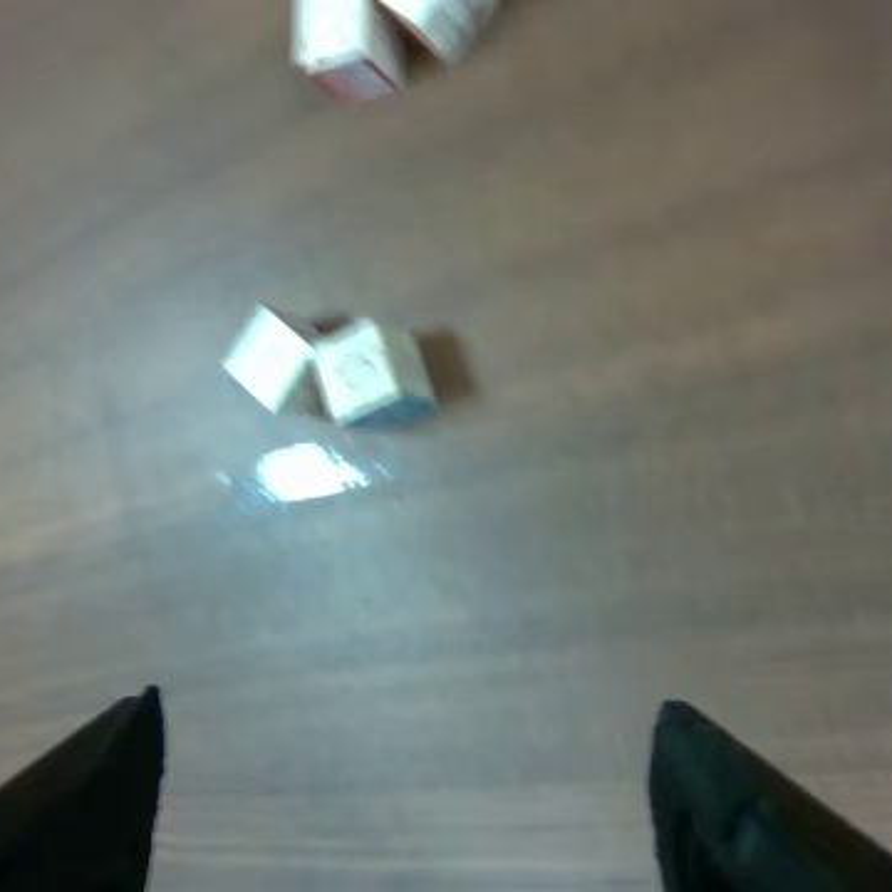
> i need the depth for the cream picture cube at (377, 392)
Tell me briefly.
The depth is 0.286m.
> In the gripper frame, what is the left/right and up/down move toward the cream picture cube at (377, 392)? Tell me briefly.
Move the gripper 0.011m left and 0.031m down.
